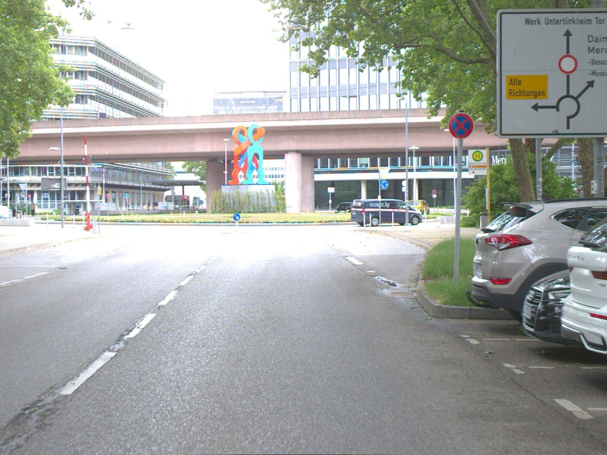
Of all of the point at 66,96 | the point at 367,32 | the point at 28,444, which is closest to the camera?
the point at 28,444

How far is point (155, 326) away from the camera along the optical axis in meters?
16.4

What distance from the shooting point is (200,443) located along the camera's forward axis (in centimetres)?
836

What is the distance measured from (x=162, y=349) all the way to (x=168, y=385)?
115 inches

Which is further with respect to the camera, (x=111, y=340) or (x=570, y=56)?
(x=570, y=56)

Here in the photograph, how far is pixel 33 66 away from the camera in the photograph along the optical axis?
63.5m

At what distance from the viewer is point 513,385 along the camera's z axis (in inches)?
443

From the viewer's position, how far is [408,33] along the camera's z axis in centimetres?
3481

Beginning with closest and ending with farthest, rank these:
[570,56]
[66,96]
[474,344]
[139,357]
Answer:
[139,357], [474,344], [570,56], [66,96]

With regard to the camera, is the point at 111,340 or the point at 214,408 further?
the point at 111,340

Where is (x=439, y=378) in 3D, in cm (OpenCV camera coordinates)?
(120, 134, 1155)

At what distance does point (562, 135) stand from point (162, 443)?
12.4 m

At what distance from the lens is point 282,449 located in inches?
322

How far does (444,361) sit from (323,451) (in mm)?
4958

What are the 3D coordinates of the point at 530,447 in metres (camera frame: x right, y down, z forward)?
(1.46, 1.40, 8.35)

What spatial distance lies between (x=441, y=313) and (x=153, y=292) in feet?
21.4

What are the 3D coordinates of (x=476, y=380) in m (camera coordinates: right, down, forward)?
(1.52, 1.34, 11.48)

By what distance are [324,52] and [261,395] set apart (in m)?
31.3

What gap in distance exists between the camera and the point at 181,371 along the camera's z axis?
12.1 metres

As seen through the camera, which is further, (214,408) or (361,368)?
(361,368)

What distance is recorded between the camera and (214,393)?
34.7 ft

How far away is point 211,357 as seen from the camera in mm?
13111

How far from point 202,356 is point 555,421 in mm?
4773
